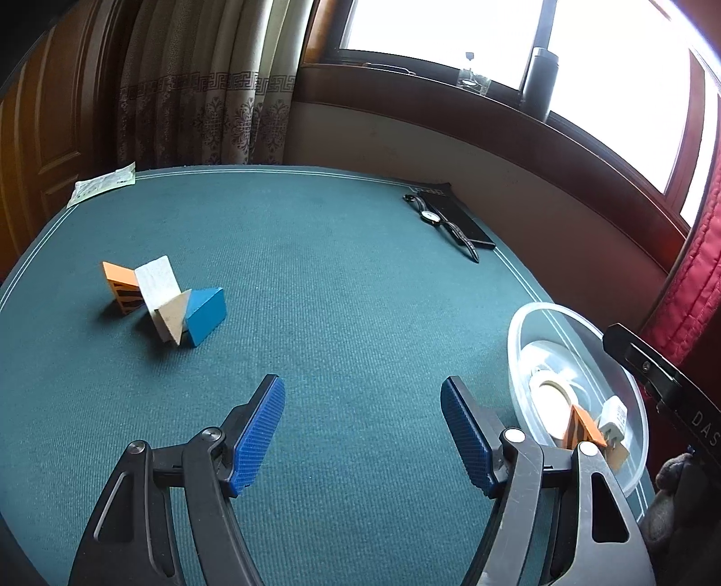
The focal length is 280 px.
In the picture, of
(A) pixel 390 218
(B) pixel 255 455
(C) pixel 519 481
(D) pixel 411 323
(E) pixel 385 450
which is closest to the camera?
(C) pixel 519 481

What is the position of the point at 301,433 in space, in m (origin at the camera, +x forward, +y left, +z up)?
(0.151, 0.036, -0.077)

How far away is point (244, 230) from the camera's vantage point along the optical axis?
285 mm

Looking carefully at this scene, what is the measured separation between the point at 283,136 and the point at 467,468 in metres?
0.773

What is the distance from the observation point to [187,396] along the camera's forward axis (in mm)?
146

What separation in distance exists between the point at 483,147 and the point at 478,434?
1.910 feet

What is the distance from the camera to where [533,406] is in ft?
0.512

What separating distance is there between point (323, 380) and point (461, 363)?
4.54 inches

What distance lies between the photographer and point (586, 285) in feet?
1.646

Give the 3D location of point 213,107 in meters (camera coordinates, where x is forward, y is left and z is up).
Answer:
(0.488, 0.368, 0.496)

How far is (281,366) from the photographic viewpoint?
0.593 feet

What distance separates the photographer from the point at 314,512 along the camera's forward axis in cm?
11.8

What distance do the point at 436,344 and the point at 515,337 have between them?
69mm

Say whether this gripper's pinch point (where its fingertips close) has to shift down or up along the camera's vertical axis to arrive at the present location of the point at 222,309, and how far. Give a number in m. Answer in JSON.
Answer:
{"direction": "up", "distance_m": 0.032}

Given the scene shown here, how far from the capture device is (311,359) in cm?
19.1

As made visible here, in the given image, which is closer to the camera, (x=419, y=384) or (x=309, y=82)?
(x=419, y=384)

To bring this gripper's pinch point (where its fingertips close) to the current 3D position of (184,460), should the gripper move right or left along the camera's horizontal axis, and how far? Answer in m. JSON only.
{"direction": "left", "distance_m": 0.049}

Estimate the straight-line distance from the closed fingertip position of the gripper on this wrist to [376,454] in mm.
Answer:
61

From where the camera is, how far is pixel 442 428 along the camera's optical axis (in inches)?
6.79

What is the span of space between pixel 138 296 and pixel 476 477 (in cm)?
24.8

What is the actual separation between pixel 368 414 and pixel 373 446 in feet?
0.073

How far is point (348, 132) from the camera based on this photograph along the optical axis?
57.2 cm

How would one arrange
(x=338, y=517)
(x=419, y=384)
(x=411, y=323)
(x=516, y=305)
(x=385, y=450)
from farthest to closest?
(x=516, y=305) → (x=411, y=323) → (x=419, y=384) → (x=385, y=450) → (x=338, y=517)

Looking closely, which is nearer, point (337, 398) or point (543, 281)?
point (337, 398)

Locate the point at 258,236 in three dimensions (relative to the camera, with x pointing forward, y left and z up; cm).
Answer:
(28.2, 11.1, 7.5)

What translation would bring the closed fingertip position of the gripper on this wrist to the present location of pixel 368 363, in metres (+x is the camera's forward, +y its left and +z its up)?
(0.069, -0.006, -0.008)

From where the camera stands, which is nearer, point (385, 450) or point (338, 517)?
point (338, 517)
